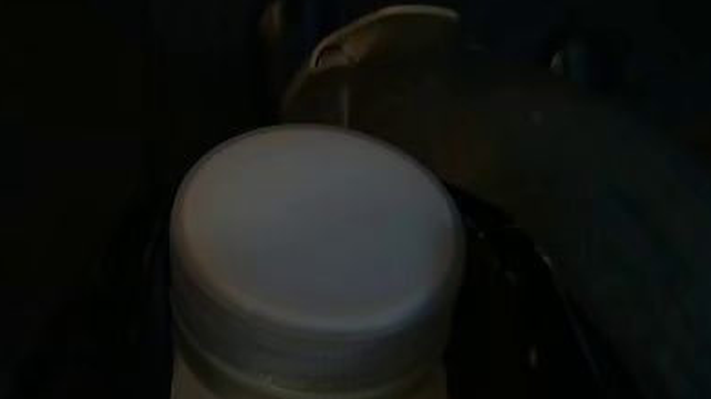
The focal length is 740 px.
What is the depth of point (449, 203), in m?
0.091
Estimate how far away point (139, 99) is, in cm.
58.0
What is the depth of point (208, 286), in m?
0.080
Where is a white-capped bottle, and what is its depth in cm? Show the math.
Location: (318, 266)
Edge pixels: (177, 349), (439, 358)
Size in the image = √((439 - 177)² + (358 - 349)²) = 262 px
Actual size ≈ 3.0 cm
Depth = focal length × actual size / size in the image = 740 × 3.0 / 262 = 8.5 cm
